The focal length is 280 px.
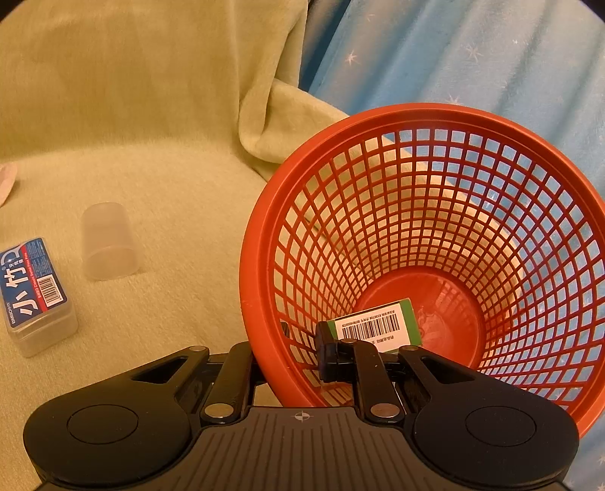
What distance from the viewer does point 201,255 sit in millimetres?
398

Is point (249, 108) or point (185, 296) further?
point (249, 108)

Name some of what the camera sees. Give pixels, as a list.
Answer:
- green barcoded box [378, 325]
- red basket [416, 125]

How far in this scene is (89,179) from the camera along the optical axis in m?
0.387

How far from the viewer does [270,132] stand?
1.894ft

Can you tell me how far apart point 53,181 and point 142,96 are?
229 millimetres

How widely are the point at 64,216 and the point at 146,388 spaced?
41.4 centimetres

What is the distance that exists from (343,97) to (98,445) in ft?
2.316

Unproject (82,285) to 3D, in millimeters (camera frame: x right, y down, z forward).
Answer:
(-249, 5, 290)

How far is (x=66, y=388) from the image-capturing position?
203mm

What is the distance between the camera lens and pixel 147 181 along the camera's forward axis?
0.439m

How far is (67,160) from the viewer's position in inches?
15.12

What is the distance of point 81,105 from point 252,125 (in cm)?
38.1

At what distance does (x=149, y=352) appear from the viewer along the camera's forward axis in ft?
0.902

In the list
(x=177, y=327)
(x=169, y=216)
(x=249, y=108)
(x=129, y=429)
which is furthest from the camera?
(x=249, y=108)

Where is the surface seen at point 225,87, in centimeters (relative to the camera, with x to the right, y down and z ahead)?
(-12.9, -41.6, 50.7)

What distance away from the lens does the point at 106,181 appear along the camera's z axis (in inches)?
15.72

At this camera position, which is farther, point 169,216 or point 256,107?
point 256,107
